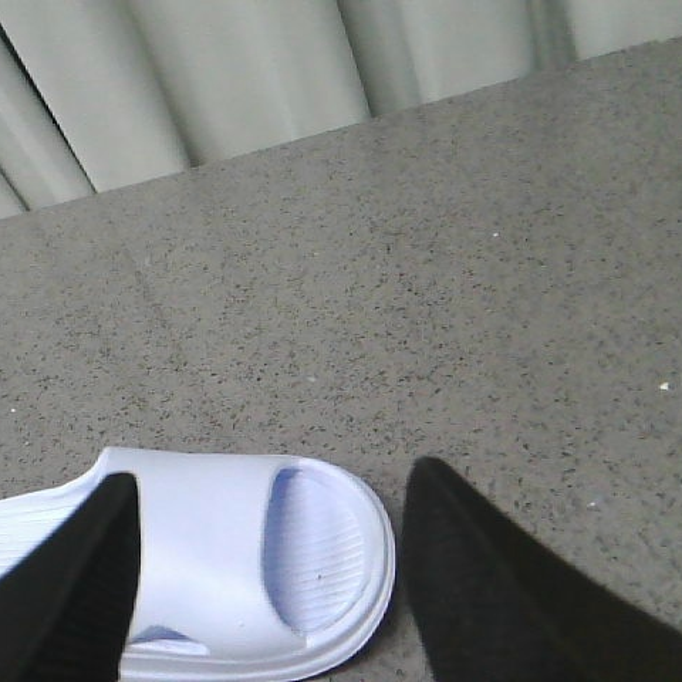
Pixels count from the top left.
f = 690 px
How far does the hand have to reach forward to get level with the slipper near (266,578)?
About 119 mm.
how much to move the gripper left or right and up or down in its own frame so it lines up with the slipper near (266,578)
2 mm left and 115 mm down.
